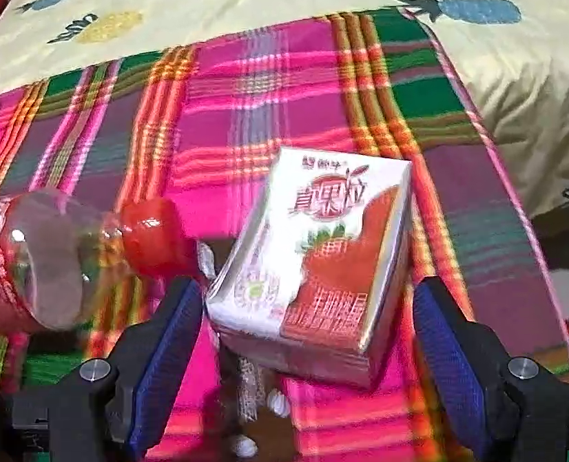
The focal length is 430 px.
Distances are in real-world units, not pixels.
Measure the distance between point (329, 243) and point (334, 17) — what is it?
0.729 feet

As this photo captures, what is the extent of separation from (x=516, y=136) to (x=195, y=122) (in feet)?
1.074

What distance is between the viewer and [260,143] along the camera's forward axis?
219 mm

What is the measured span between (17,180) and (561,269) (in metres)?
0.775

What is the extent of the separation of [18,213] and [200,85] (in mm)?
150

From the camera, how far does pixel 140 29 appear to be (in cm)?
52.1

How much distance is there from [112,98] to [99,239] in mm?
155

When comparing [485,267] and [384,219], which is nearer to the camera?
[384,219]

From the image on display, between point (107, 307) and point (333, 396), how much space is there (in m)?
0.103

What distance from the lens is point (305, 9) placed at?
47.1 cm

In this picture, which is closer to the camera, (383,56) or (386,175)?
(386,175)

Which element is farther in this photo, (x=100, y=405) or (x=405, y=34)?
(x=405, y=34)

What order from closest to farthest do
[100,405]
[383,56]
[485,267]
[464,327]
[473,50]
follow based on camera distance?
[100,405], [464,327], [485,267], [383,56], [473,50]

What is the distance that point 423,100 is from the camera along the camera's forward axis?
218 millimetres

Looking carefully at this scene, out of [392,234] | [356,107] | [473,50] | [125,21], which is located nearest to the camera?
[392,234]

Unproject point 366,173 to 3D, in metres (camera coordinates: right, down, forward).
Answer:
(0.028, -0.020, 0.146)

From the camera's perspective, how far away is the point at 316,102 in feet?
0.755

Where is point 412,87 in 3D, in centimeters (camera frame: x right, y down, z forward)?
(7.3, -8.1, 22.5)

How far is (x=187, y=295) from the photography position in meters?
0.110

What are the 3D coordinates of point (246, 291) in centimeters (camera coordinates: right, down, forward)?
(-1.1, 1.8, 12.6)

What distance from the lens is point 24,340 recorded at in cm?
17.0

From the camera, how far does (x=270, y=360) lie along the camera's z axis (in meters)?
0.137

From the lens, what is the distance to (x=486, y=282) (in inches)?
5.96
